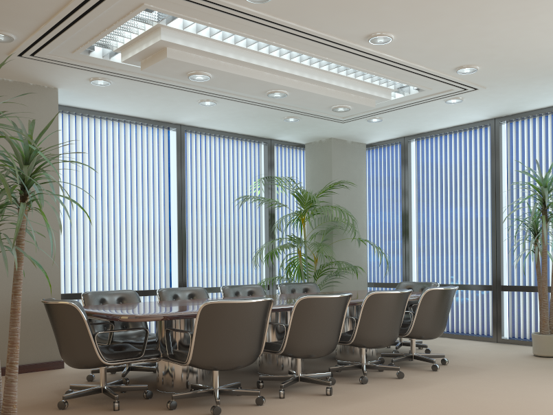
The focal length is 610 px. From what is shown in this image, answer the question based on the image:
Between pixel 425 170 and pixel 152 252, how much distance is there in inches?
167

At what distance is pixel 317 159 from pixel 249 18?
194 inches

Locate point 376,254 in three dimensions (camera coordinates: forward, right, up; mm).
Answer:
(9883, 1632, -772)

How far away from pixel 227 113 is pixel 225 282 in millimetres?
2527

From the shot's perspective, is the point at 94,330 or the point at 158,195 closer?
the point at 94,330

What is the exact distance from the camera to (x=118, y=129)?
8055mm

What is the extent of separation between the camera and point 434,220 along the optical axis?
29.8ft

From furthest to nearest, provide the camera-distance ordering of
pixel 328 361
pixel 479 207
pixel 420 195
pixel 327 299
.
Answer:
1. pixel 420 195
2. pixel 479 207
3. pixel 328 361
4. pixel 327 299

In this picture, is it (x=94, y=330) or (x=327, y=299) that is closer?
(x=327, y=299)

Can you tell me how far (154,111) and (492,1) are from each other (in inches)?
175

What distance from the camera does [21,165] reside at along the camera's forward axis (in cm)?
271

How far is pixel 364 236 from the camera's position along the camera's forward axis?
386 inches

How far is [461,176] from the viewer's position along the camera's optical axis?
883 cm

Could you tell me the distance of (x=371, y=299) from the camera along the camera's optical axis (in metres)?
5.39

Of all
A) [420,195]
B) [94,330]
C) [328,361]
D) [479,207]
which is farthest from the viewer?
[420,195]

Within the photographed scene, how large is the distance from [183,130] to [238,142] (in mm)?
1019

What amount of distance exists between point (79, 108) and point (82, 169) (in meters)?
0.74

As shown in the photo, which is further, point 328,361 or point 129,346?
point 328,361

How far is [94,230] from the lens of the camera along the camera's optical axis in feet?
25.2

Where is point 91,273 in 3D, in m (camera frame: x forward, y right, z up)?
(7.57, -2.32, -0.82)

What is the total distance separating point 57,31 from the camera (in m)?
5.13

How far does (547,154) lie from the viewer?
310 inches

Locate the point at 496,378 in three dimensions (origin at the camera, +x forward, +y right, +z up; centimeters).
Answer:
(556, 207, -161)
